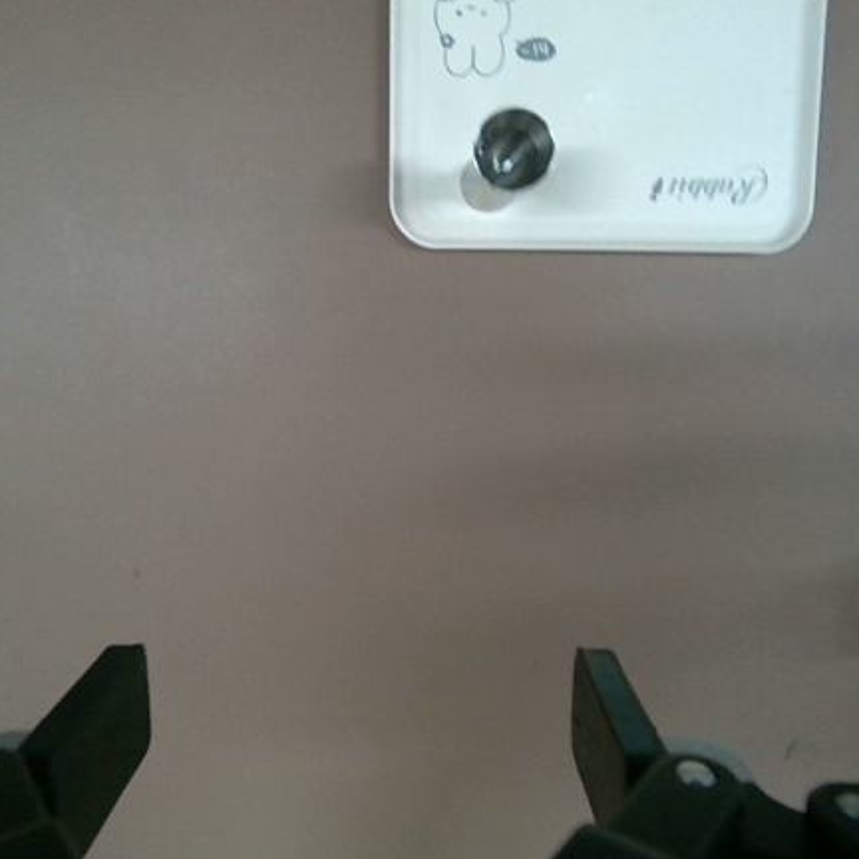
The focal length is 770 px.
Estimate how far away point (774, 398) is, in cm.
58.4
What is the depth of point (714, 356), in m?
0.578
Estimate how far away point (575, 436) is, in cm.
58.1
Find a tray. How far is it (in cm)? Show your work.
Pixel: (698, 64)
Edges: (391, 84), (820, 90)
Size in pixels = sqrt((820 - 391)^2 + (90 - 84)^2) = 429 px
Actual size ≈ 31.1 cm
Depth = focal length * actual size / size in pixels = 770 * 31.1 / 429 = 55.8 cm
